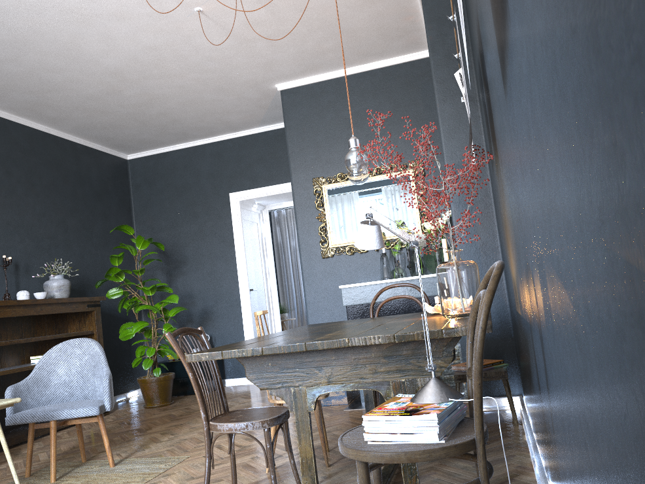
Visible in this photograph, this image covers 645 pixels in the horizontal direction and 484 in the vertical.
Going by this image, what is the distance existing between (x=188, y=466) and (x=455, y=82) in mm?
3090

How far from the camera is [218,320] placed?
695cm

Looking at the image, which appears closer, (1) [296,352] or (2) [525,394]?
(1) [296,352]

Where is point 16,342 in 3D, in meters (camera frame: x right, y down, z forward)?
(-2.53, 0.83, 4.78)

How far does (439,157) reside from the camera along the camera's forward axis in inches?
206

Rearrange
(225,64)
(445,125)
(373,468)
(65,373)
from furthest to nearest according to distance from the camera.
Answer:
(225,64) > (445,125) > (65,373) > (373,468)

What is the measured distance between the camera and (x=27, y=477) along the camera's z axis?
3.54 m

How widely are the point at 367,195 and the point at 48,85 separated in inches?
117

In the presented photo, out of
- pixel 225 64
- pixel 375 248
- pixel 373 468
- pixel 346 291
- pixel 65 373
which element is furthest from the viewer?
pixel 225 64

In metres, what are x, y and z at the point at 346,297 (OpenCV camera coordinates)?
(0.20, 0.46, 4.75)

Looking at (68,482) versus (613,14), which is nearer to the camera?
(613,14)

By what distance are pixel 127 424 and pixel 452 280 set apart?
3.74m

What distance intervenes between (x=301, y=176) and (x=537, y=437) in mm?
3471

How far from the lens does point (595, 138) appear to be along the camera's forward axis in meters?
0.58

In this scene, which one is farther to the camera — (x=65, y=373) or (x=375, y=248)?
(x=65, y=373)

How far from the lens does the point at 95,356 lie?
12.4ft

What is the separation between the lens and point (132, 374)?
22.5ft

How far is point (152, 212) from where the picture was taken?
7.29 metres

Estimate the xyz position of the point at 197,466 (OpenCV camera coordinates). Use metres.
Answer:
(-0.72, 1.30, 3.34)

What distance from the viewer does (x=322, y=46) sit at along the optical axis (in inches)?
195

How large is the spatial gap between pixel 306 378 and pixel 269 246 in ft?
18.5

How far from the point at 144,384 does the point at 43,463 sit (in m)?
1.89

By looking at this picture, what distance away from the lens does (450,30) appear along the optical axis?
4.17 m
